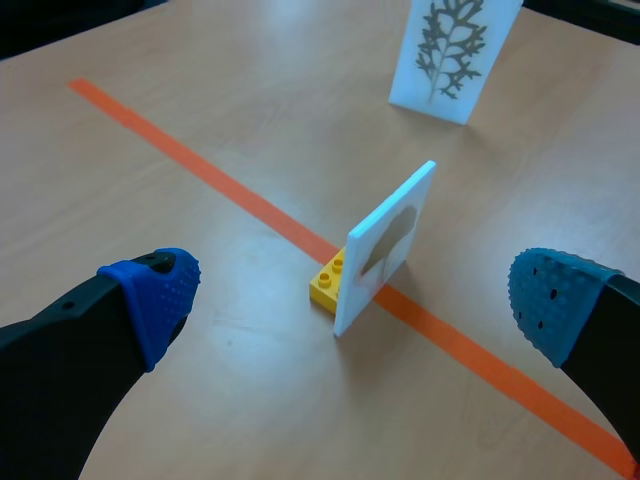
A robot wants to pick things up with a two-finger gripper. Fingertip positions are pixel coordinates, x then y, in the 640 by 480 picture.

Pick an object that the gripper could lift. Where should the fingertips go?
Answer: [[356, 207], [416, 255]]

